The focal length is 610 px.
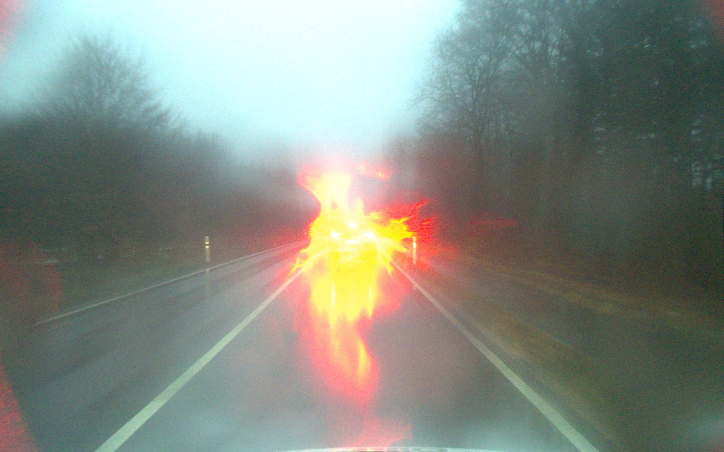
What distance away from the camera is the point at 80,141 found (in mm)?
29165

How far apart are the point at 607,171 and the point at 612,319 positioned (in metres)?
14.5

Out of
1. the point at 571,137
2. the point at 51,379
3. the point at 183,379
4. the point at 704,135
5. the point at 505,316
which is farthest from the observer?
the point at 571,137

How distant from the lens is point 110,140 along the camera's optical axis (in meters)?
33.1

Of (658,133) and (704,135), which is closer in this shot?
(704,135)

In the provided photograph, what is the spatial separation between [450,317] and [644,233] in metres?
14.1

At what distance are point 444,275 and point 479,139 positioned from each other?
2672 centimetres

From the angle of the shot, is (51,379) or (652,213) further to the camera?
(652,213)

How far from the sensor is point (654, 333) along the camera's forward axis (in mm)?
10623

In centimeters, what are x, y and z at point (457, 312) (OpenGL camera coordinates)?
(151, -144, -1016)

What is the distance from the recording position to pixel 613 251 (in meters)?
23.5

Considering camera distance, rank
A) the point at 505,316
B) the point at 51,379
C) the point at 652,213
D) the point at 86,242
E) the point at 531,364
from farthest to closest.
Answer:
1. the point at 86,242
2. the point at 652,213
3. the point at 505,316
4. the point at 531,364
5. the point at 51,379

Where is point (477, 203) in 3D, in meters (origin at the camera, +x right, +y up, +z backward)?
(7.89, 1.29, -43.75)

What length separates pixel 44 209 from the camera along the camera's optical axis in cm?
2855

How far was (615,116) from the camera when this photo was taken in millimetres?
21953

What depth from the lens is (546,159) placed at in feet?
105

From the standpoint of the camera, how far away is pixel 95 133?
31.6 metres

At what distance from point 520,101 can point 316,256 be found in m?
10.6

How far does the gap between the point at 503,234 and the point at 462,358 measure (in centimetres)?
3251

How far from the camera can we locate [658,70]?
57.4ft

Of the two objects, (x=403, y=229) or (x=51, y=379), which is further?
(x=403, y=229)

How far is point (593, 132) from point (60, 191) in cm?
2520

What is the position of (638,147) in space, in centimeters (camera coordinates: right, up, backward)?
(974, 258, -2192)
